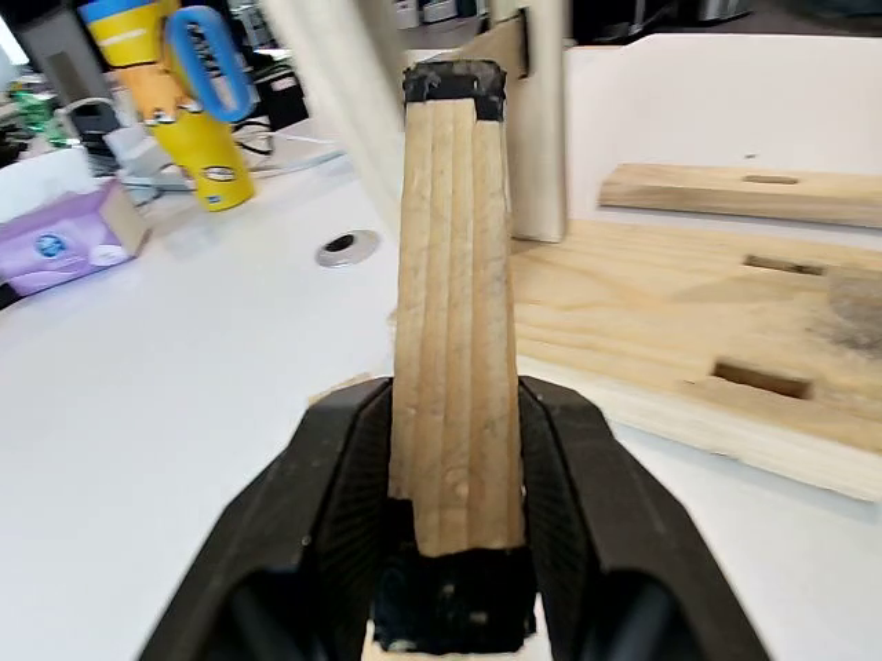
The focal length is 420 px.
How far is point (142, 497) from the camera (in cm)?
21.7
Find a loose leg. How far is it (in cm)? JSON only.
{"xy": [454, 276], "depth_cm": 10.1}
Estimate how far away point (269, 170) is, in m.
0.579
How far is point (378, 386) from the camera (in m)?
0.090
